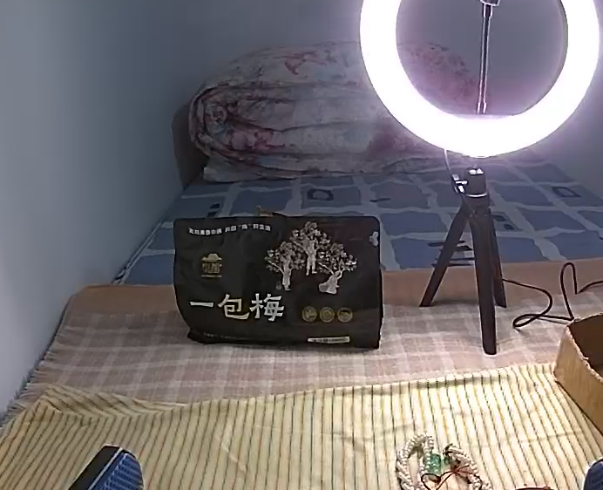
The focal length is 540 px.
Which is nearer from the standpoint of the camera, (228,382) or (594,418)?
(594,418)

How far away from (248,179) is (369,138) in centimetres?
31.5

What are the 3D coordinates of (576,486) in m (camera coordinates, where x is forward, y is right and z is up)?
(0.362, 0.222, -0.194)

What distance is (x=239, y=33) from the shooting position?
165.8 cm

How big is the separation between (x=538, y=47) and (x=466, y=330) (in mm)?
338

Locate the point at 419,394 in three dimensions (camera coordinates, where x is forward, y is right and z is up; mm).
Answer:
(503, 115, -146)

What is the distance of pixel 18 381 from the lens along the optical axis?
21.76 inches

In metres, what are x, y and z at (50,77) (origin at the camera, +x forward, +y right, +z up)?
(0.662, -0.348, 0.237)

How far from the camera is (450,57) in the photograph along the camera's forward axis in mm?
1264

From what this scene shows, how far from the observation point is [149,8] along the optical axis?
107.2cm

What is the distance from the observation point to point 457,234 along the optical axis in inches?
24.09

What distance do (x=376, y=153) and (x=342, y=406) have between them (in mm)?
925

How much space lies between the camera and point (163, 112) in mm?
1197

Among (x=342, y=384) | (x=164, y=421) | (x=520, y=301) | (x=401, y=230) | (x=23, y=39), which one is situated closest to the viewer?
(x=164, y=421)

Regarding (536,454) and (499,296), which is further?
(499,296)

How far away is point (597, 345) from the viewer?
49.5 cm

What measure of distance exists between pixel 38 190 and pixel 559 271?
74.1 cm

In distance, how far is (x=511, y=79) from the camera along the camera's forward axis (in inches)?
20.58

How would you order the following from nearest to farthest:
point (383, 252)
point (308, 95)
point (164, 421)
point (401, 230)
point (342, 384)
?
point (164, 421), point (342, 384), point (383, 252), point (401, 230), point (308, 95)

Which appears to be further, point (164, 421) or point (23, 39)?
point (23, 39)

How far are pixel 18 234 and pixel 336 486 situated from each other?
18.14 inches

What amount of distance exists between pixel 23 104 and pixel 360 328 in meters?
0.49

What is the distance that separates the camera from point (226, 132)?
1.28 meters
